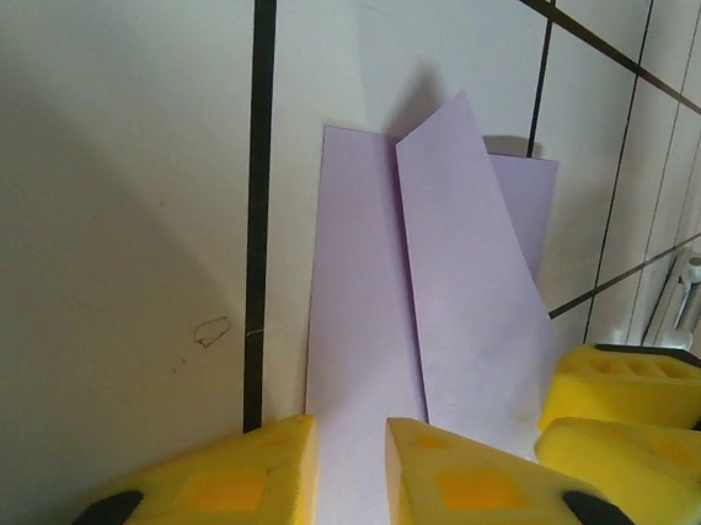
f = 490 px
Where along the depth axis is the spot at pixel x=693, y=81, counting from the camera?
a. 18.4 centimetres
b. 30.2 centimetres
b
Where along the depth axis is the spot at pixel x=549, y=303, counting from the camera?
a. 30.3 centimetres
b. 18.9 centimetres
b
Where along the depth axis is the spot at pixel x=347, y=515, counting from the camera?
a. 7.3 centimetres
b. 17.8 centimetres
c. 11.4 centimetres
c
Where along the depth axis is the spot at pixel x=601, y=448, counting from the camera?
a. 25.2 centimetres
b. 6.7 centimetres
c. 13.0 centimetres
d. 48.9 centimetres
c
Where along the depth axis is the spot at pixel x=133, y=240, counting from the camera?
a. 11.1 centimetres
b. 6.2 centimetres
b
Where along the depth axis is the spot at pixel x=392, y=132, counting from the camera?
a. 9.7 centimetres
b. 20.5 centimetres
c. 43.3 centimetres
a
